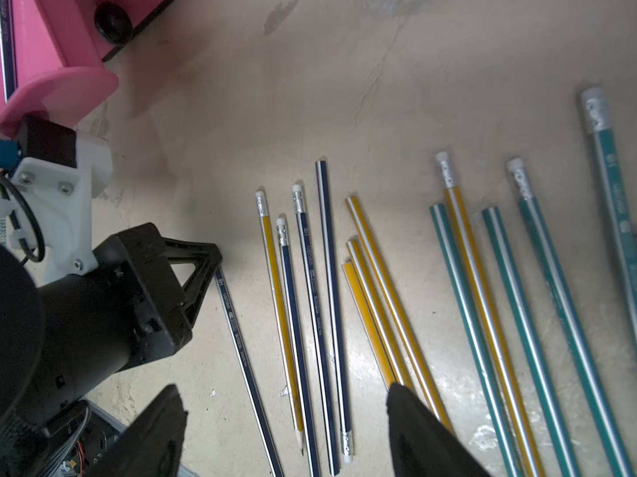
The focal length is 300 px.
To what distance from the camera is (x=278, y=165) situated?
0.222 metres

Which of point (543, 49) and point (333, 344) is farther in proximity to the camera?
point (333, 344)

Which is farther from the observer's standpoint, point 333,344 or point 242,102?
point 242,102

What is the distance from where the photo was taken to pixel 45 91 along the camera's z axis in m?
0.141

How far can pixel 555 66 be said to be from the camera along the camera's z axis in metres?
0.155

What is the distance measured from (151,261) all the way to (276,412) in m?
0.150

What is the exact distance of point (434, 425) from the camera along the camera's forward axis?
0.259 feet

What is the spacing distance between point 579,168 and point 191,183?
0.263m

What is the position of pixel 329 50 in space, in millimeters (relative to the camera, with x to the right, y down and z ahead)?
(6, -119, 202)

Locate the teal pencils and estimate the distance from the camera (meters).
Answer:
[616,213], 0.144 meters

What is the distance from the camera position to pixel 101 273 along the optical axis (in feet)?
0.509

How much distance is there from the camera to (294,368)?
0.219m

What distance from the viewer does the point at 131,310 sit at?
155 mm

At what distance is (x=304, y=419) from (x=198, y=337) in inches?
4.69

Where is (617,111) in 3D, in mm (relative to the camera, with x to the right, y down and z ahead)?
(131, -53, 148)

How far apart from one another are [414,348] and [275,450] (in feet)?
0.464

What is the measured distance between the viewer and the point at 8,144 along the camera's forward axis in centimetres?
14.7

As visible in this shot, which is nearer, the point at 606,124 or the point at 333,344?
the point at 606,124
